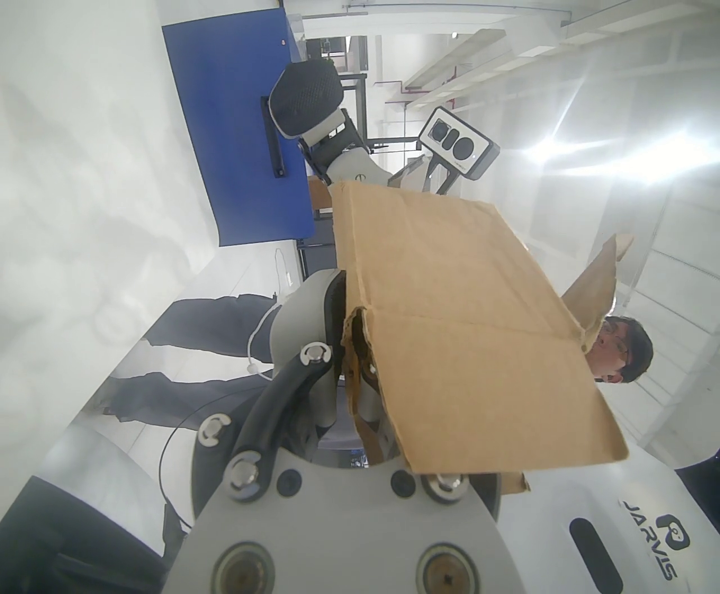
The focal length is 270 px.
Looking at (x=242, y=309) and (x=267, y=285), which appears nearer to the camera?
(x=242, y=309)

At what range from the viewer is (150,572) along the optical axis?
51.9 centimetres

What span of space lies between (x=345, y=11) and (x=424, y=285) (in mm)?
6070

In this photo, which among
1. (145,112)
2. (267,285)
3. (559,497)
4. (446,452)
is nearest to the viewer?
(446,452)

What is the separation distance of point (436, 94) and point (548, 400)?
26.896ft

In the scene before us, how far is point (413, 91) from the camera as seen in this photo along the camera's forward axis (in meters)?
6.52

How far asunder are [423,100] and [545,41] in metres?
3.15

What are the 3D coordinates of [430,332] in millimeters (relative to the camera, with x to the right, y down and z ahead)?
(23, 11, 78)

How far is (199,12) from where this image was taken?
1754 mm

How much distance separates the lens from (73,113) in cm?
22.2

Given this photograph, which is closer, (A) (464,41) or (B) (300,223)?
(B) (300,223)

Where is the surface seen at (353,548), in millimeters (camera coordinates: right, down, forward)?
(1, 49, 50)

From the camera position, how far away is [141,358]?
3.483 ft

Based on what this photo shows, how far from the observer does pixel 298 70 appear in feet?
0.60

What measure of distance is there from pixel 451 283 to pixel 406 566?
2.90 inches

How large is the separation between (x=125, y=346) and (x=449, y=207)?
1.090 ft

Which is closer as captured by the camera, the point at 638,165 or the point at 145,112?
the point at 145,112

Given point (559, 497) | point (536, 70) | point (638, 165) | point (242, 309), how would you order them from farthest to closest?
point (536, 70)
point (638, 165)
point (242, 309)
point (559, 497)

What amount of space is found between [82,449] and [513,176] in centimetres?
689.9

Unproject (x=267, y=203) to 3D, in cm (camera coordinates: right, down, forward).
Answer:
(-17.0, -19.2, 55.1)

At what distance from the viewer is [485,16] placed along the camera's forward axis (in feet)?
12.71

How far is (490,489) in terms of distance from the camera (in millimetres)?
63

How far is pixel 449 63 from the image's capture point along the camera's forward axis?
5730 millimetres
